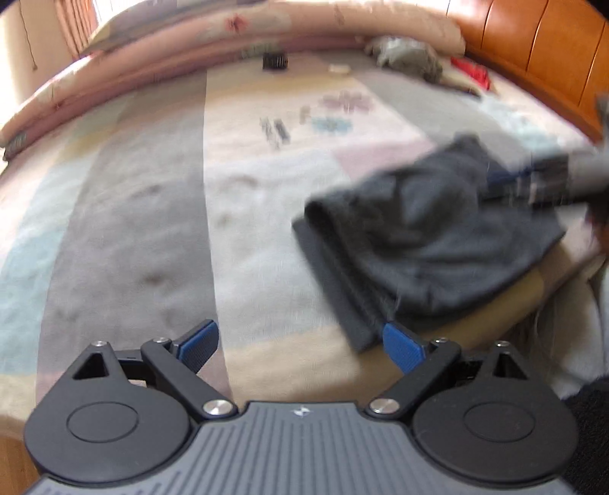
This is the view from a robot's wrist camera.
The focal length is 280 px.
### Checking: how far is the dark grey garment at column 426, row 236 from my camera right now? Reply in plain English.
The camera is 25.1 centimeters from the dark grey garment at column 426, row 236.

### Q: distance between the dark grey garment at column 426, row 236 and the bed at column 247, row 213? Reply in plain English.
18.8 centimeters

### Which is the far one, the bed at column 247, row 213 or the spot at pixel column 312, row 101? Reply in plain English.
The spot at pixel column 312, row 101, by depth.

